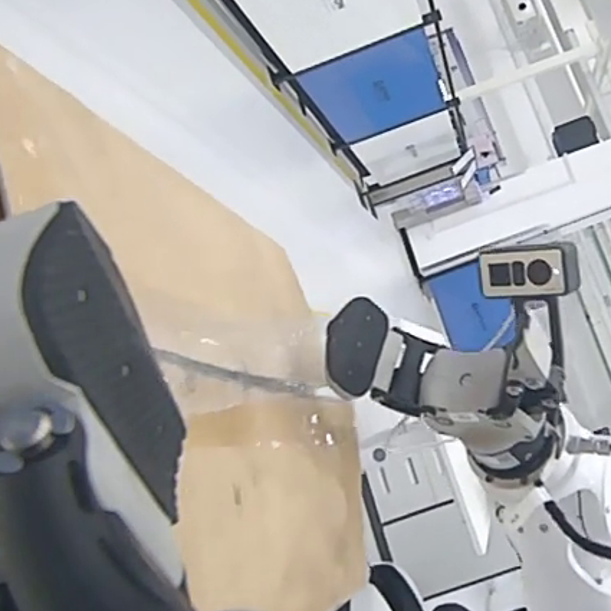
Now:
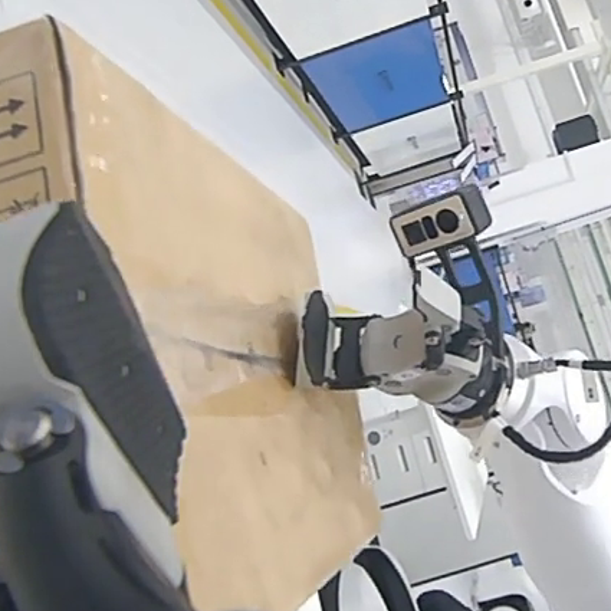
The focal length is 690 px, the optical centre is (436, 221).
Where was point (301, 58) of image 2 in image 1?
[296, 71]
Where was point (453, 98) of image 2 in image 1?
[451, 105]
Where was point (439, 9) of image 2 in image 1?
[432, 16]
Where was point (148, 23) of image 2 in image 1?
[140, 44]
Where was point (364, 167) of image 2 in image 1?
[364, 177]
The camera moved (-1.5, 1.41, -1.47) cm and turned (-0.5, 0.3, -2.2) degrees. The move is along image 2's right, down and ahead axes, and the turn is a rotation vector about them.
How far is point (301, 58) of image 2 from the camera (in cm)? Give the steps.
Match in image 1: (296, 71)
Lens distortion: small
Without the rotation = (296, 71) rotated by (0.5, -0.3, 2.2) degrees = (298, 59)
Shift in x = 298 - 301 = -3 px, too small to triangulate
Depth by eye ≈ 452.2 cm
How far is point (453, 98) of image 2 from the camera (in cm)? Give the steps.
Match in image 1: (451, 105)
Lens distortion: small
Without the rotation = (451, 105) rotated by (0.5, -0.3, 2.2) degrees = (452, 99)
Shift in x = 452 - 453 = -1 px, too small to triangulate
Depth by eye ≈ 580.8 cm
